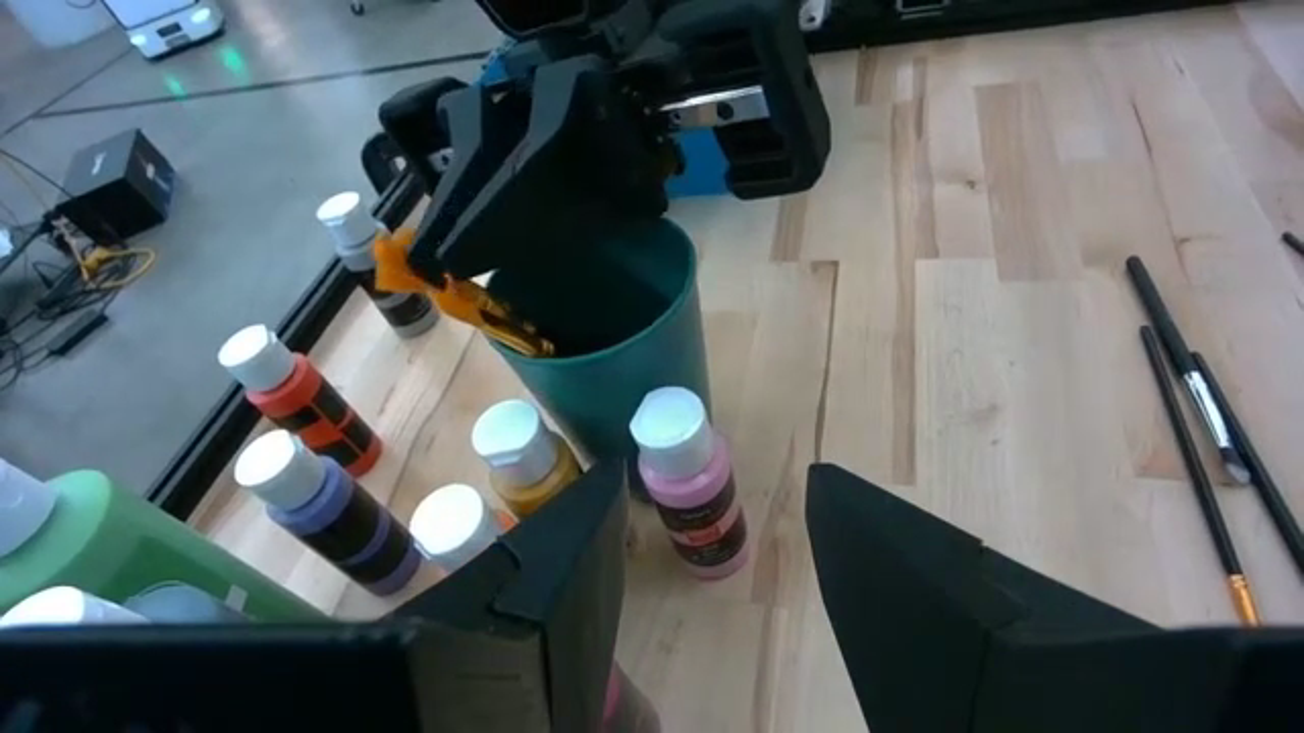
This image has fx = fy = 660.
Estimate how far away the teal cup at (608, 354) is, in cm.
25.0
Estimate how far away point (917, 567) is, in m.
0.070
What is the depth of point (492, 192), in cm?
20.3
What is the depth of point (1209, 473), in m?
0.271
